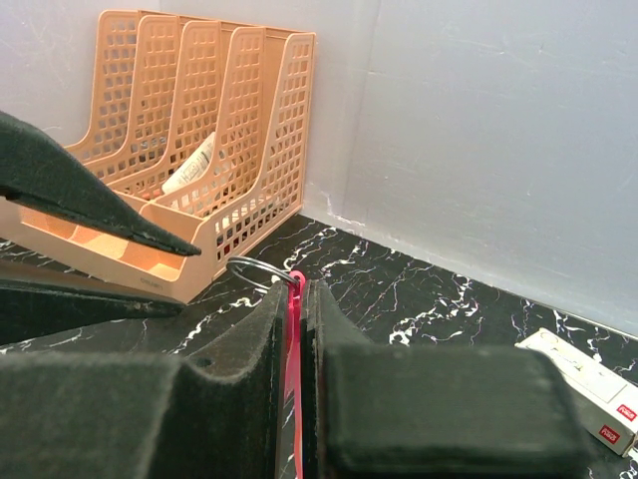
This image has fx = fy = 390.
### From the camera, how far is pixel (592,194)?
Roughly 18.3 inches from the viewpoint.

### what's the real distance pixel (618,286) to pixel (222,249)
That's roughly 19.6 inches.

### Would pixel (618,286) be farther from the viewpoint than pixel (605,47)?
yep

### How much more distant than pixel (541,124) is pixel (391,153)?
By about 4.3 inches.

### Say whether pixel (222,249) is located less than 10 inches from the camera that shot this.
nope

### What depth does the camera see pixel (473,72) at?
Maybe 19.1 inches.

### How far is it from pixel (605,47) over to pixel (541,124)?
~3.6 inches

